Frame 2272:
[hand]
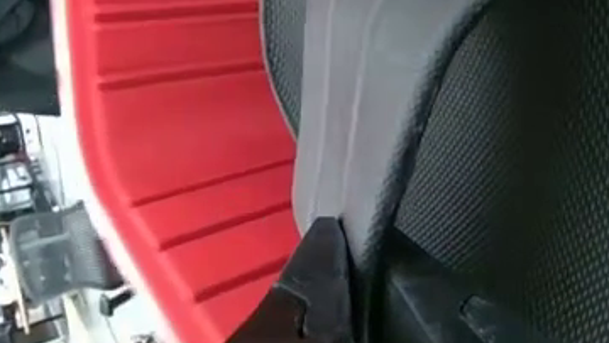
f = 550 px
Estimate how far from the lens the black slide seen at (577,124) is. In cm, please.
Roughly 11.5 centimeters

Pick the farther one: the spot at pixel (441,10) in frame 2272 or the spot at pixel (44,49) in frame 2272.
The spot at pixel (44,49) in frame 2272

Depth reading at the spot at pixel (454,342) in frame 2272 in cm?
Roughly 6.2 centimeters

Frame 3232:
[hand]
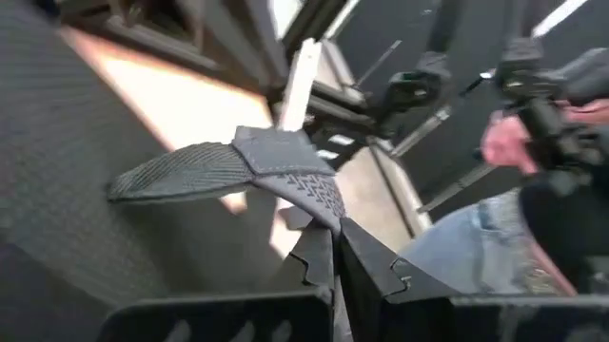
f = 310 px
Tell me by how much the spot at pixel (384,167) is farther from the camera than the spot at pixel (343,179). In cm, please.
Roughly 47.5 centimeters

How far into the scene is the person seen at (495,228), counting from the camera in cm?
Roughly 58.5 centimeters

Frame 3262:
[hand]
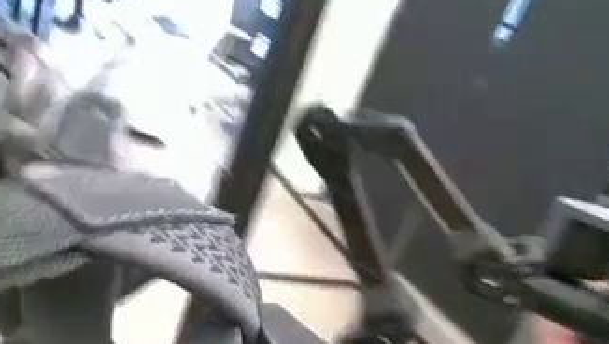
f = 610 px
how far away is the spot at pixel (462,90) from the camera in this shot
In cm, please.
Roughly 321.2 centimeters

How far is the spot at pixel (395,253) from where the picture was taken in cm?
Roughly 357.4 centimeters

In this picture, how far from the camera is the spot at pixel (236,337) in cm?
Roughly 8.6 centimeters

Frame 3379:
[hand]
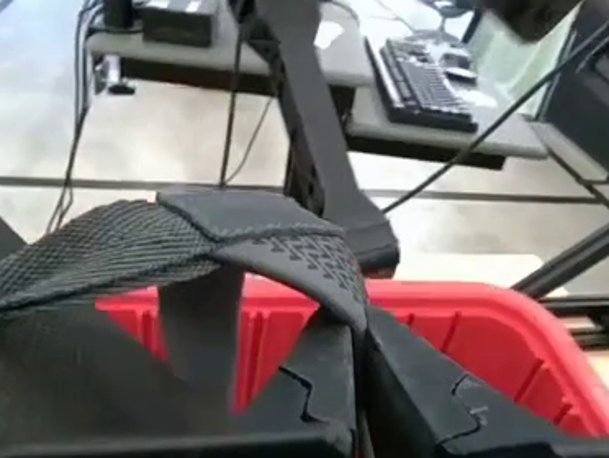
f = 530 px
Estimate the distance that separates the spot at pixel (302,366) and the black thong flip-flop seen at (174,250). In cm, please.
Roughly 3.2 centimeters

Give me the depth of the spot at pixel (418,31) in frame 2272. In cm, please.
Roughly 8.4 centimeters

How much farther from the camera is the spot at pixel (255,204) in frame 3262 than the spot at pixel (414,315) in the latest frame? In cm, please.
24.7 centimeters

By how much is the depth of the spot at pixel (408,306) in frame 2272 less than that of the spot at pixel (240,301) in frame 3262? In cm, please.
2.2 centimeters

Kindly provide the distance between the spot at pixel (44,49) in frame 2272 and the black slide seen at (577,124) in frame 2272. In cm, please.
Roughly 193.0 centimeters

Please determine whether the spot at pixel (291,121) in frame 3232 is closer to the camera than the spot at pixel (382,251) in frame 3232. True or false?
False

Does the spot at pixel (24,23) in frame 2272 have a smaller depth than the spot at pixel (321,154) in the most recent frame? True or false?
False

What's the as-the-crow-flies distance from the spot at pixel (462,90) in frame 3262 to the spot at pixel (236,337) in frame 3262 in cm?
Roughly 324.6 centimeters

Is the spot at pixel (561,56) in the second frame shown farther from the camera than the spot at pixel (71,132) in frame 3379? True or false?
False

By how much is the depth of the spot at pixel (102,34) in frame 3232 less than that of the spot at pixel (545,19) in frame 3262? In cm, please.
255.7 centimeters

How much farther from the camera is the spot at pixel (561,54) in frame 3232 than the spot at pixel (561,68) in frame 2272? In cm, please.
171.9 centimeters

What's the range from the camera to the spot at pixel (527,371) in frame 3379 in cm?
Roughly 32.4 centimeters

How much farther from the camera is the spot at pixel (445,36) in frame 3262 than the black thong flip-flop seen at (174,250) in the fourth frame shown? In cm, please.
326.1 centimeters

